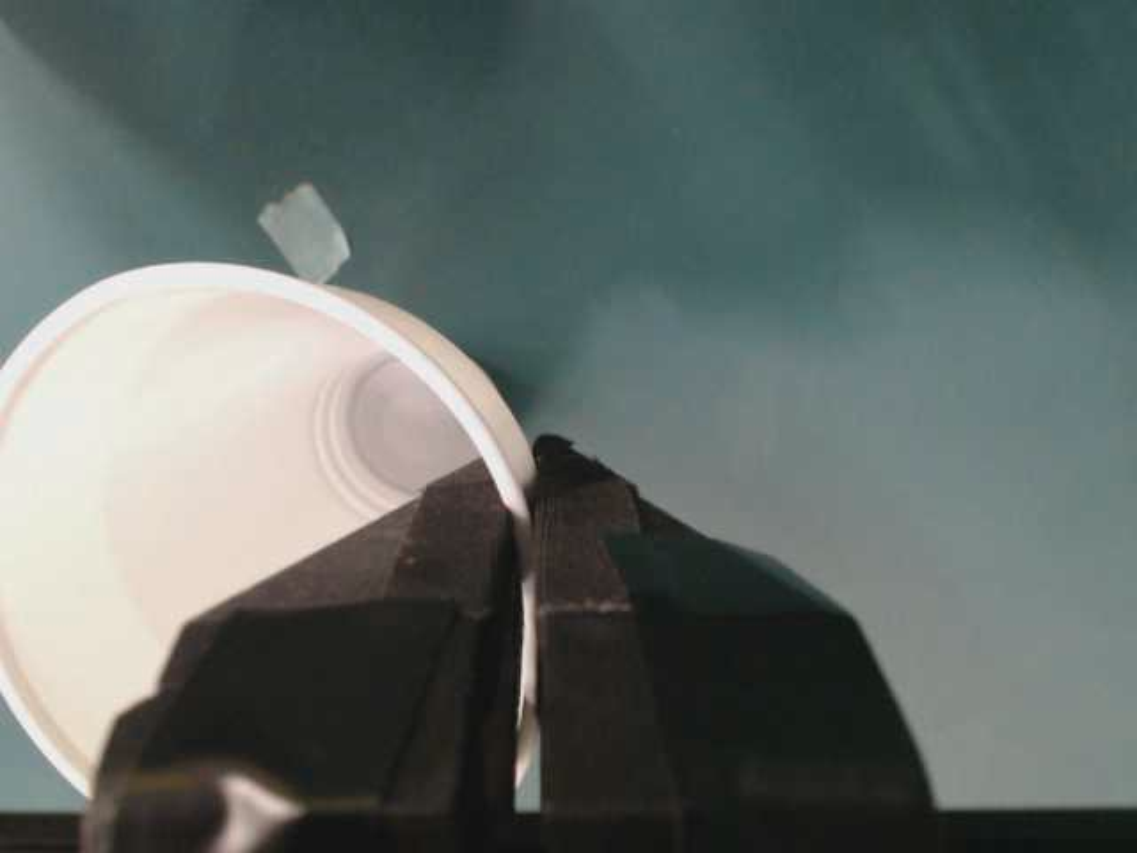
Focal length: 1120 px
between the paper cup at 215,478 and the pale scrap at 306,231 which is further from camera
pale scrap
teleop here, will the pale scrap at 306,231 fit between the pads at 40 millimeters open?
yes
